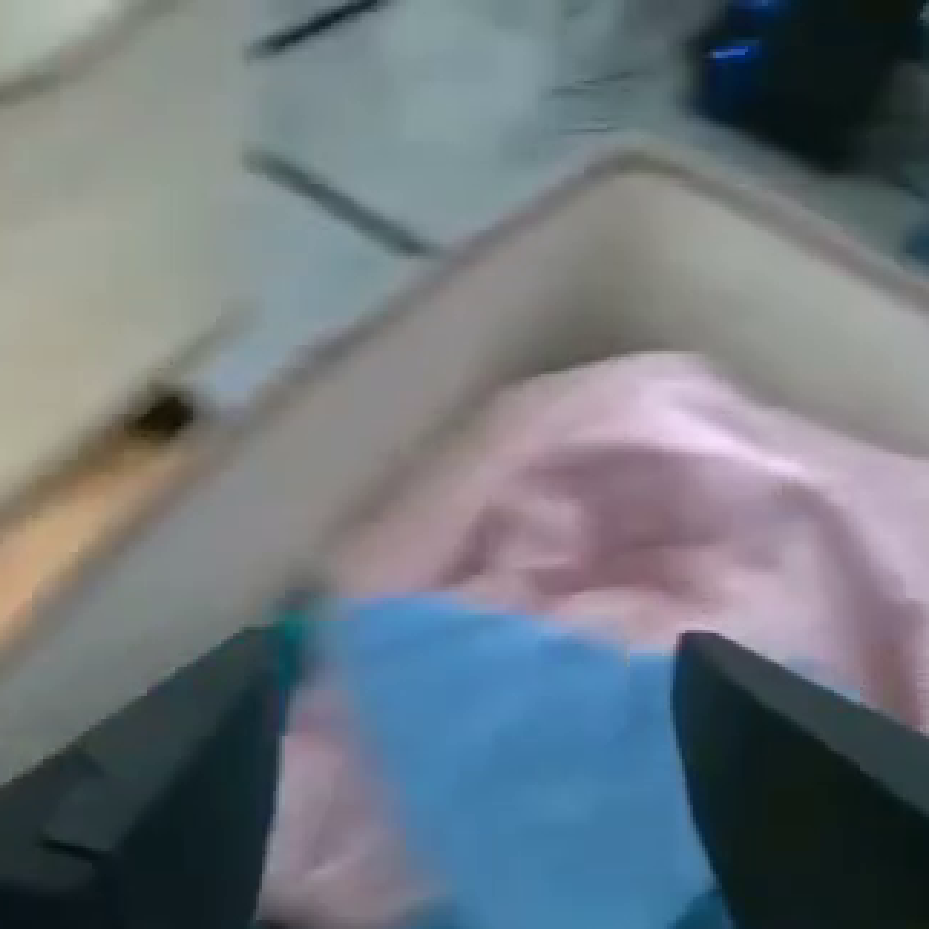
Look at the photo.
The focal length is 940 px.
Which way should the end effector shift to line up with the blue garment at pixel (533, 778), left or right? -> It's right for the blue garment at pixel (533, 778).
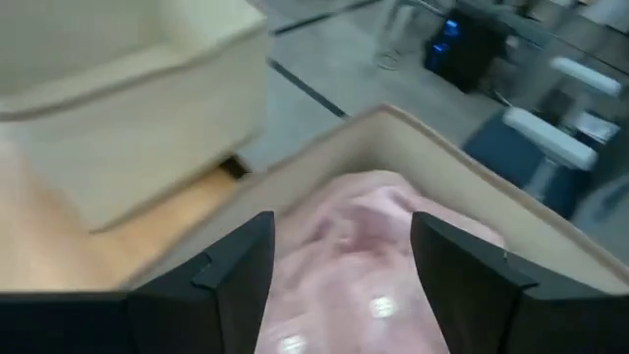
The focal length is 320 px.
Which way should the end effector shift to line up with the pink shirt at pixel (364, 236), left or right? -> It's right for the pink shirt at pixel (364, 236).
